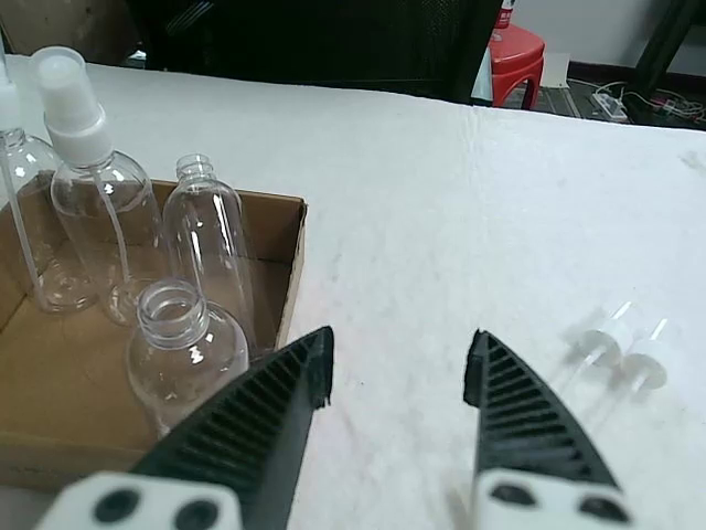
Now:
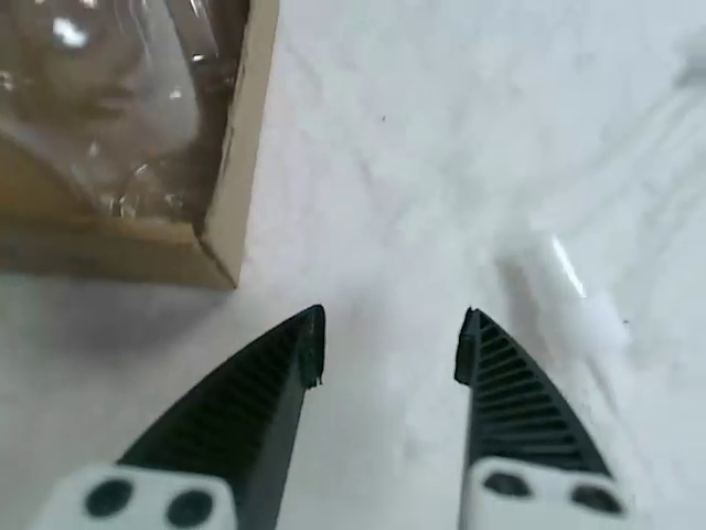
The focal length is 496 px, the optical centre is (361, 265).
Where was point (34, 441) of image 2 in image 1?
out of view
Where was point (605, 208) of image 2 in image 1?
hidden
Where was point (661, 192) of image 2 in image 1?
hidden
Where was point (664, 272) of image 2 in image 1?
hidden
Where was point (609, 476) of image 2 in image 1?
on the gripper
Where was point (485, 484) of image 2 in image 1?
on the gripper
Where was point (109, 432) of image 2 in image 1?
out of view
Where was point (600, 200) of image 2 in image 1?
hidden
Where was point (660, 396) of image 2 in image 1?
out of view
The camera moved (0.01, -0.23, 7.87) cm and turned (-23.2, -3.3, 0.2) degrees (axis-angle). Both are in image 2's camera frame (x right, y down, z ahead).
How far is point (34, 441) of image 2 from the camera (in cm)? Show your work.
Match in image 1: out of view, so can't triangulate
Depth by eye ≈ 17.3 cm
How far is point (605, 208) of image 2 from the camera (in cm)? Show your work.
Match in image 1: hidden, so can't triangulate
Depth by eye ≈ 22.8 cm
